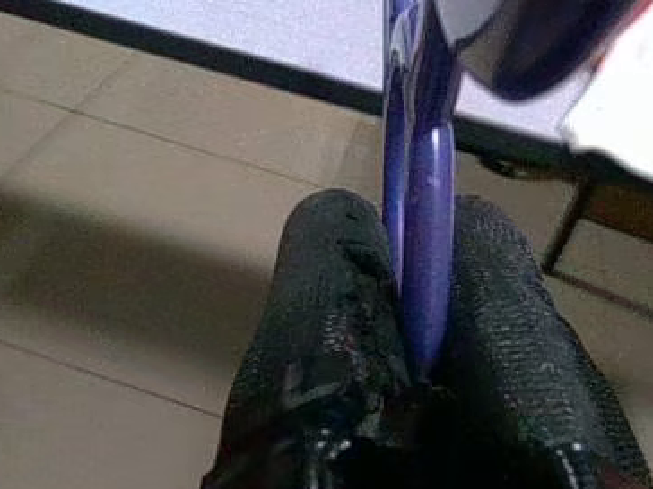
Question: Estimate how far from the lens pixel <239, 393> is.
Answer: Approximately 62 mm

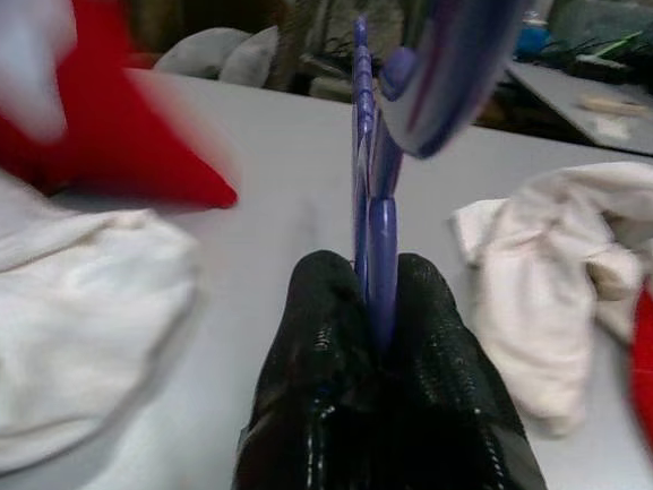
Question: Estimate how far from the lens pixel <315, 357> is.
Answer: Approximately 60 mm

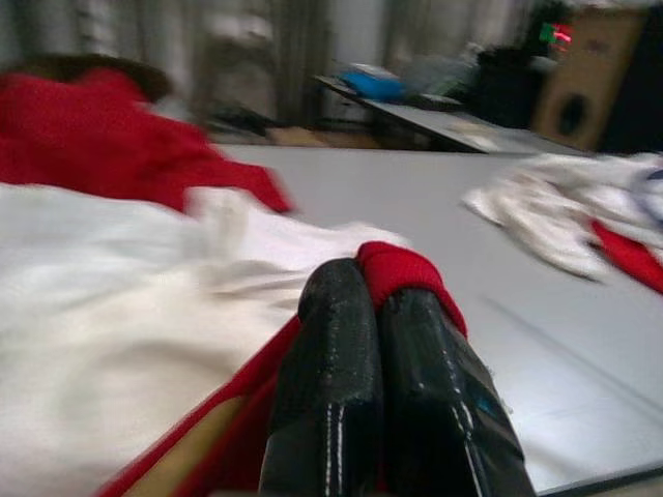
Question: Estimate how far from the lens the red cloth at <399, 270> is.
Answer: Approximately 82 mm

